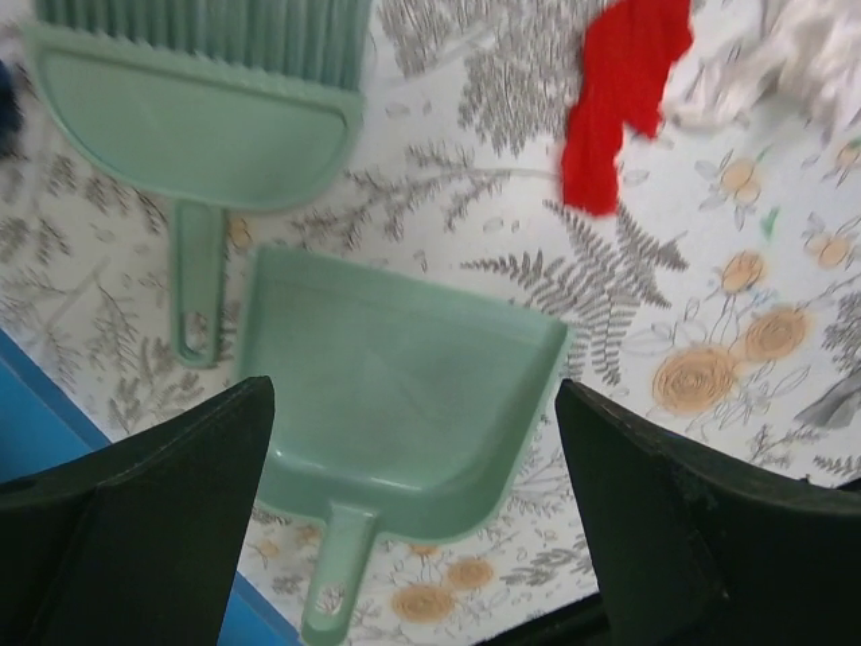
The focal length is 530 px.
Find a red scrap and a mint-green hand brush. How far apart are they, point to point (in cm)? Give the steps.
Red scrap: at (638, 39), depth: about 18.8 cm
Mint-green hand brush: at (217, 104), depth: about 20.0 cm
Difference in the image plane: about 15.7 cm
Depth difference = 20.0 - 18.8 = 1.2 cm
Distance = sqrt(difference in the image plane^2 + depth difference^2) = sqrt(15.7^2 + 1.2^2) = 15.7 cm
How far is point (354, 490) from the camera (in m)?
0.279
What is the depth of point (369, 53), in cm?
19.2
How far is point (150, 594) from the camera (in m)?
0.083
